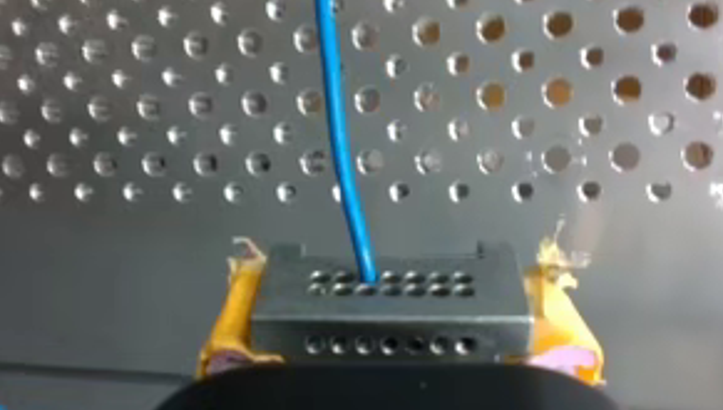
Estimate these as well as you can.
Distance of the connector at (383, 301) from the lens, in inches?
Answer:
The connector at (383, 301) sits about 4.5 inches away.
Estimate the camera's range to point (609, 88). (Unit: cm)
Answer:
22.4 centimeters from the camera.
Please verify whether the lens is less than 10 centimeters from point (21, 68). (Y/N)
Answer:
N
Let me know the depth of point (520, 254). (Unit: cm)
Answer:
Looks like 23.7 centimeters.
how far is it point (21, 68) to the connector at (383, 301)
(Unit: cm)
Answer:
22.1 centimeters or so.
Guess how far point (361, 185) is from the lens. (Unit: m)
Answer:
Around 0.249 meters.
